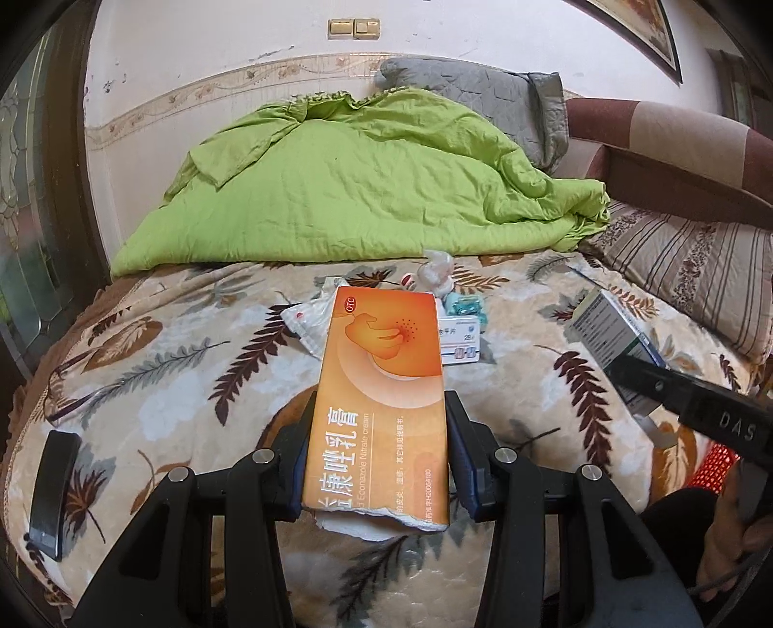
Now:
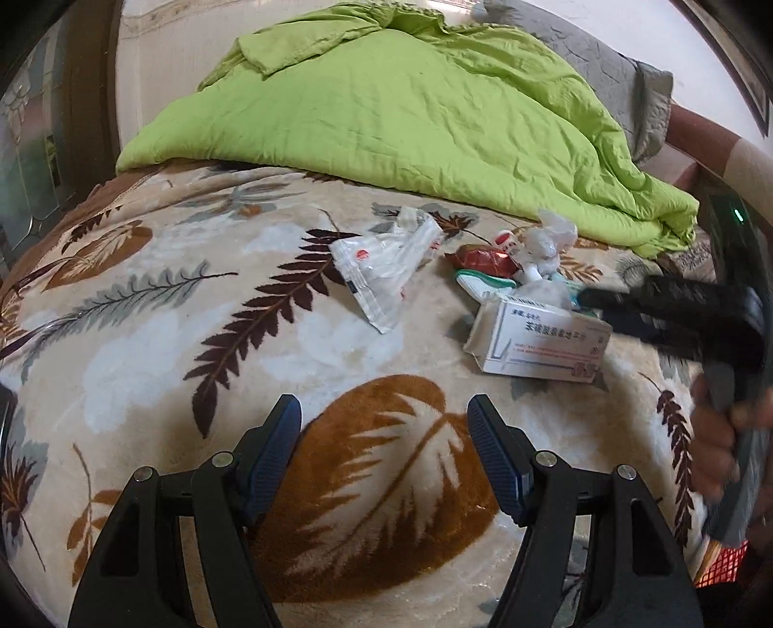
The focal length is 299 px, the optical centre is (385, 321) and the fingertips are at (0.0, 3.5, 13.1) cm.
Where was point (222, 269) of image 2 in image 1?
[219, 340]
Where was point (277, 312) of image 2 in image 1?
[257, 359]
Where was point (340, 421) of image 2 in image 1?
[297, 405]
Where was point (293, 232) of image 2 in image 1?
[261, 310]
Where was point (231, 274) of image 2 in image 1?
[226, 342]
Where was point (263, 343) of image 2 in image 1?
[251, 376]
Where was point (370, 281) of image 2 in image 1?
[307, 330]
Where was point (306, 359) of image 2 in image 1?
[277, 380]
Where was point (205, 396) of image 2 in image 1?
[222, 407]
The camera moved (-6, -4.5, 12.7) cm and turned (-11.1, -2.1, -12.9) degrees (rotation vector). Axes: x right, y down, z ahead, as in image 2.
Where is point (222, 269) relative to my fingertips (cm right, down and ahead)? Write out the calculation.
Same point in image 1: (219, 340)
Lens distortion: too large to triangulate
Depth by eye ≈ 21.9 cm
Right of the camera ≈ -13.6 cm
Down from the camera ≈ -4.4 cm
Offset = (right, down, depth) - fingertips = (-13.6, -4.4, 21.9) - (0.0, 3.5, 13.1) = (-13.6, -7.9, 8.8) cm
Between the fingers? no
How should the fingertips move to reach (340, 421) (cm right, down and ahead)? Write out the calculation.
Same point in image 1: (297, 405)
Lens distortion: small
With the camera's turn undone = (297, 405) rotated by (11.1, 2.1, 12.9) degrees = (302, 325)
Shift in y = 325 - 421 = -96 px
Pixels from centre = 325 - 321 = 4 px
Depth = (focal length * move down - pixels from centre * move ahead) / shift = (299 * (-4.5) - 4 * 12.7) / (-96) = (-1345.5 - 50.8) / (-96) = -1396.3 / (-96) = 14.5 cm
Right of the camera ≈ -2.3 cm
Down from the camera ≈ 5.1 cm
Offset = (right, down, depth) - fingertips = (-2.3, 5.1, 14.5) - (0.0, 3.5, 13.1) = (-2.3, 1.6, 1.4) cm
Between the fingers? no
